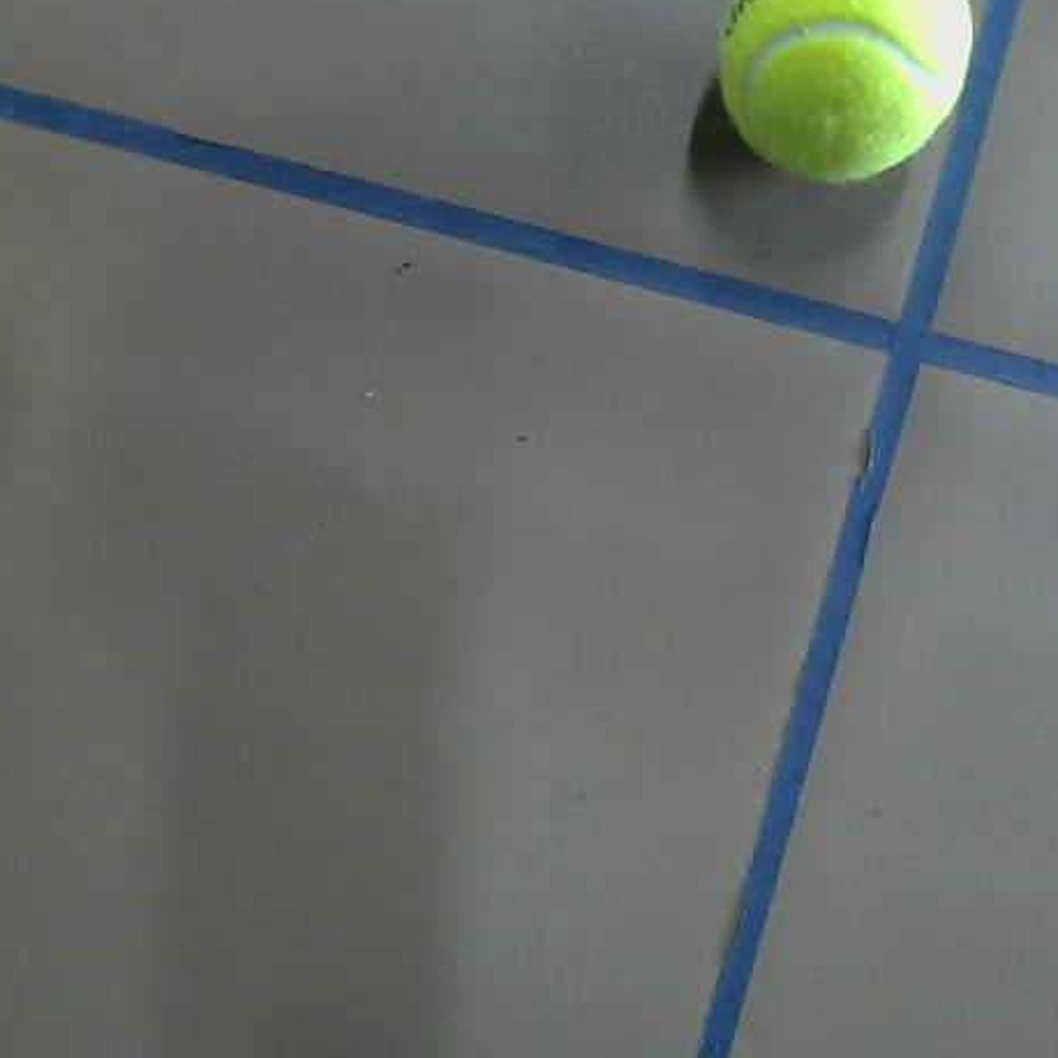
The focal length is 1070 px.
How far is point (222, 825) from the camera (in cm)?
33.9
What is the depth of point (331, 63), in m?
0.329
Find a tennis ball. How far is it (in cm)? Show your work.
Location: (848, 42)
Edge pixels: (721, 65), (966, 65)
Span in the image = 966 - 721 = 245 px
True span: about 6.4 cm
Distance from the camera = focal length * true span / span in the image = 1070 * 6.4 / 245 = 28.0 cm
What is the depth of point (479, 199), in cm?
33.1
